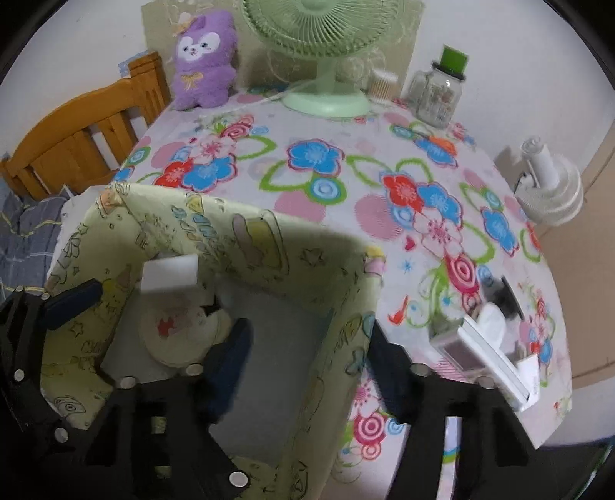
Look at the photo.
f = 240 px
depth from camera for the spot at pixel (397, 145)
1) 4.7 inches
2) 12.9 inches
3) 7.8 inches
2
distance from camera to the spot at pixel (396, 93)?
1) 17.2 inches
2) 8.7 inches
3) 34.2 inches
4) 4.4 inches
1
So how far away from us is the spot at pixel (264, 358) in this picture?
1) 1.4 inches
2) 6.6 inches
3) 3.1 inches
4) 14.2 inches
2
